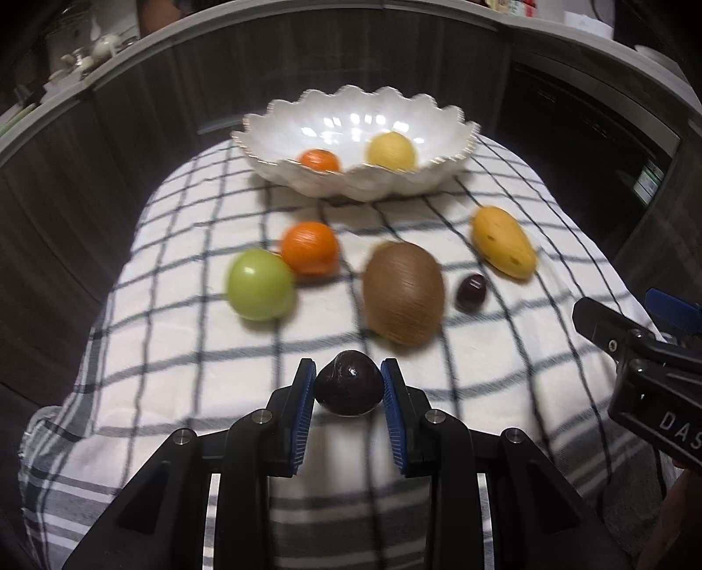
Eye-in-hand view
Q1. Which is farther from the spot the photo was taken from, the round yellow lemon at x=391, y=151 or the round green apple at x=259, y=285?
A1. round yellow lemon

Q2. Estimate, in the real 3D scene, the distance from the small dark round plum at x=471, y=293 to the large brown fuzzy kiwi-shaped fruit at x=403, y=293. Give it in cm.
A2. 6.2

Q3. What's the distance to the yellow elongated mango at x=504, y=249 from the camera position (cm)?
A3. 19.1

